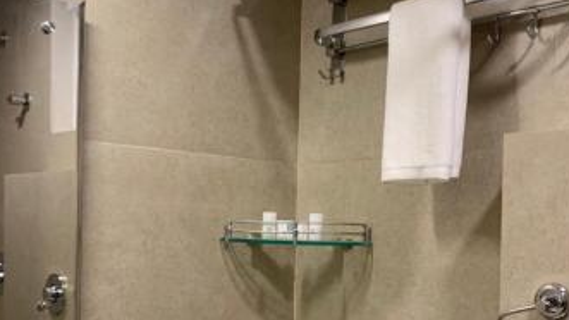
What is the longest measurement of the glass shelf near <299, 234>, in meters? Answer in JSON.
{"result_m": 0.29}

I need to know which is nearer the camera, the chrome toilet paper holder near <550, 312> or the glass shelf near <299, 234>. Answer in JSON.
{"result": "chrome toilet paper holder"}

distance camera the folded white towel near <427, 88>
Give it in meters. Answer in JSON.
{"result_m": 1.47}

